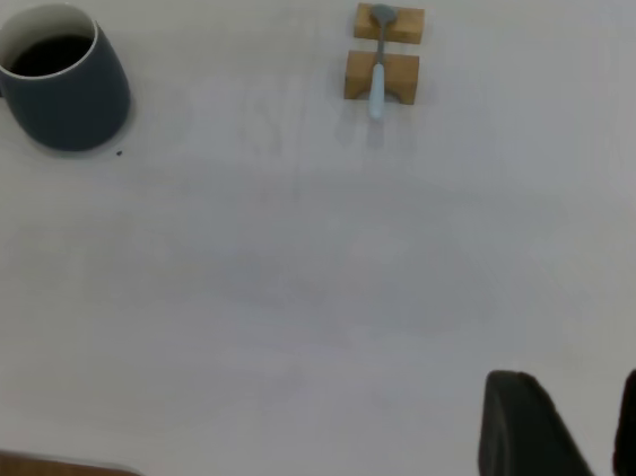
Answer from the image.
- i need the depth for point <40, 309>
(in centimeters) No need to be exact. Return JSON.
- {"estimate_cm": 49}
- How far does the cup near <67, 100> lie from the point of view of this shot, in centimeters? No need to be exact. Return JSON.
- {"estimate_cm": 50}
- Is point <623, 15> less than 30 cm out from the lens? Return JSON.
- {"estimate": false}
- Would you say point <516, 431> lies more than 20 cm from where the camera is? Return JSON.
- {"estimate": false}
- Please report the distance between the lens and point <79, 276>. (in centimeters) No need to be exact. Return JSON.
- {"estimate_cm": 50}
